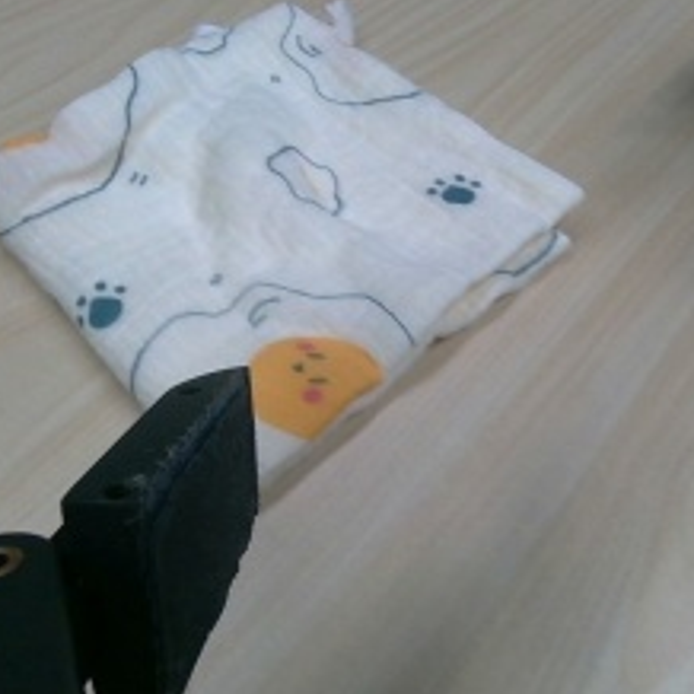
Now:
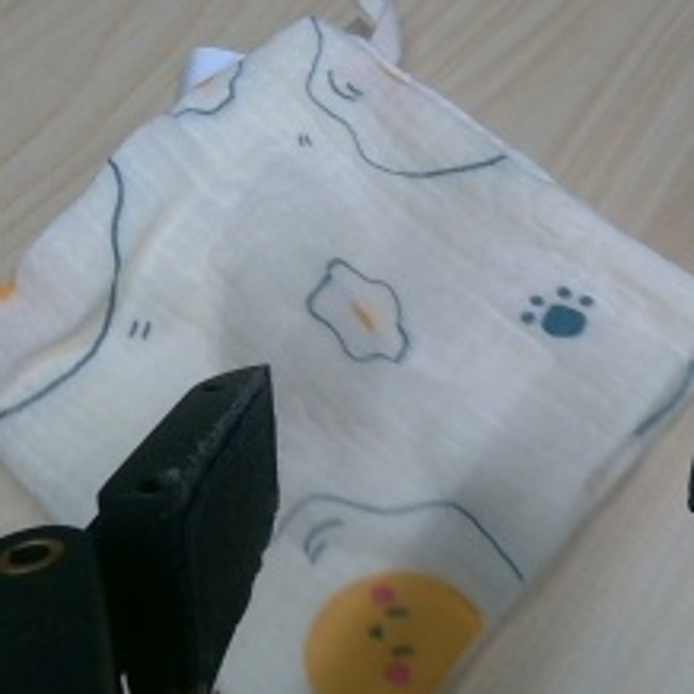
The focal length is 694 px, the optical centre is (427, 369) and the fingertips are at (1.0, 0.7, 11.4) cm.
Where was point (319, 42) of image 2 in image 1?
[292, 18]
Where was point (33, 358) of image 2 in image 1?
[56, 181]
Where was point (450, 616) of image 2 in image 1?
[356, 364]
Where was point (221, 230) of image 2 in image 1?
[207, 120]
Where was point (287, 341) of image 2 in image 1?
[250, 184]
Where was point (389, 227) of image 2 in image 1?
[334, 134]
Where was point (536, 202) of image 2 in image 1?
[442, 121]
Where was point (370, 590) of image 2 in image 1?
[297, 343]
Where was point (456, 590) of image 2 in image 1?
[363, 350]
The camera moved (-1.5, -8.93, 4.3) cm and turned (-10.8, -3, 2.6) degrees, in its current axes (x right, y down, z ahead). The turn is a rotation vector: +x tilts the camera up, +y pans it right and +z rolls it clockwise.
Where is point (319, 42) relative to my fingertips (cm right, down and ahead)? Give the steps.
Same point in image 1: (292, 18)
Lens distortion: small
With the camera's turn undone = (292, 18) rotated by (10.8, 3, -2.6) degrees = (294, -154)
Parallax in y = -154 - 42 = -196 px
Pixels from centre = -154 - 369 = -523 px
Depth = (focal length * move down - pixels from centre * move ahead) / parallax = (694 * (-8.93) - (-523) * 4.3) / (-196) = (-6197.42 - (-2248.9)) / (-196) = -3948.52 / (-196) = 20.1 cm
Right of the camera = (x - centre x) * depth / focal length = (319 - 427) * 20.1 / 694 = -3.1 cm
Down from the camera = (y - centre y) * depth / focal length = (42 - 369) * 20.1 / 694 = -9.5 cm
Offset = (right, down, depth) - fingertips = (-3.1, -9.5, 20.1) - (1.0, 0.7, 11.4) = (-4.1, -10.2, 8.7) cm
Between the fingers? no
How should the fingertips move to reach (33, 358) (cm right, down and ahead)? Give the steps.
Same point in image 1: (56, 181)
Lens distortion: small
With the camera's turn undone = (56, 181) rotated by (10.8, 3, -2.6) degrees = (66, 56)
Parallax in y = 56 - 358 = -302 px
Pixels from centre = 56 - 369 = -313 px
Depth = (focal length * move down - pixels from centre * move ahead) / parallax = (694 * (-8.93) - (-313) * 4.3) / (-302) = (-6197.42 - (-1345.9)) / (-302) = -4851.52 / (-302) = 16.1 cm
Right of the camera = (x - centre x) * depth / focal length = (33 - 427) * 16.1 / 694 = -9.1 cm
Down from the camera = (y - centre y) * depth / focal length = (358 - 369) * 16.1 / 694 = -0.3 cm
Offset = (right, down, depth) - fingertips = (-9.1, -0.3, 16.1) - (1.0, 0.7, 11.4) = (-10.1, -1.0, 4.7) cm
Between the fingers? no
